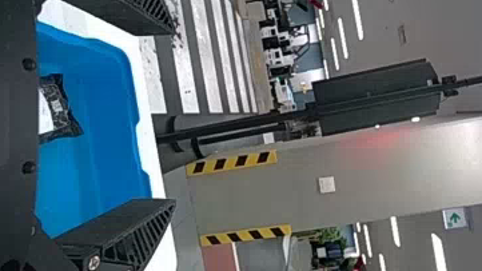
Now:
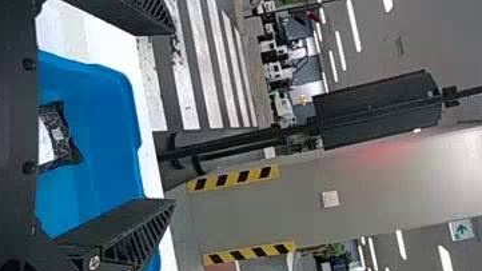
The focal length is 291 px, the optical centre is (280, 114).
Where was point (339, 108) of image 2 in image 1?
[339, 95]
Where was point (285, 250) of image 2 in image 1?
[281, 233]
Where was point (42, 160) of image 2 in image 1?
[41, 130]
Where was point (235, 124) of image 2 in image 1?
[235, 109]
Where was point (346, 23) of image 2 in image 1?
[349, 10]
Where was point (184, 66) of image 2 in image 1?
[185, 49]
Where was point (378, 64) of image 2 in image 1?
[380, 53]
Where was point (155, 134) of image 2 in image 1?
[154, 116]
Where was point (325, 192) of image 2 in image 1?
[321, 178]
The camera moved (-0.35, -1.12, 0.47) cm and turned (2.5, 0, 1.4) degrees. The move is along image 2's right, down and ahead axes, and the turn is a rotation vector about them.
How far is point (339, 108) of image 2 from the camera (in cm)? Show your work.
Same point in image 1: (339, 95)
Lens distortion: small
With the camera's turn undone = (339, 95) rotated by (-2.5, 0, -1.4) degrees = (339, 106)
Disparity in y = 106 − 108 = -2 px, too small to triangulate
Depth ≈ 169.6 cm
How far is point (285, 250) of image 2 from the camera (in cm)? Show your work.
Same point in image 1: (281, 233)
Lens distortion: small
With the camera's turn undone = (281, 233) rotated by (-2.5, 0, -1.4) degrees = (284, 248)
Disparity in y = 248 − 250 = -2 px, too small to triangulate
Depth ≈ 238.2 cm
